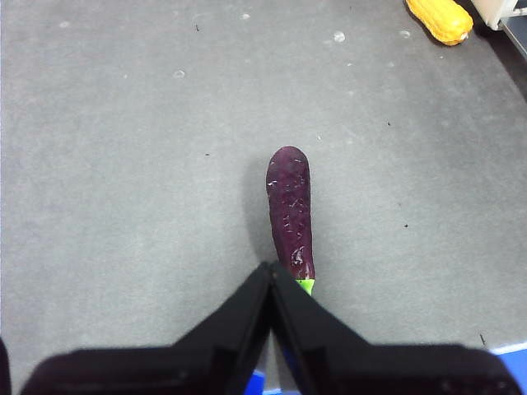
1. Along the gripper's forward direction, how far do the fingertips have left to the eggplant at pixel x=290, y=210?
~206 millimetres
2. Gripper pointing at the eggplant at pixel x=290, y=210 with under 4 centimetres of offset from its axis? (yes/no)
No
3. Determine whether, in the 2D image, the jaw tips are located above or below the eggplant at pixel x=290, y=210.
Below
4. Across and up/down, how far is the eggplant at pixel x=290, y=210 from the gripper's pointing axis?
17 millimetres to the right and 57 millimetres down
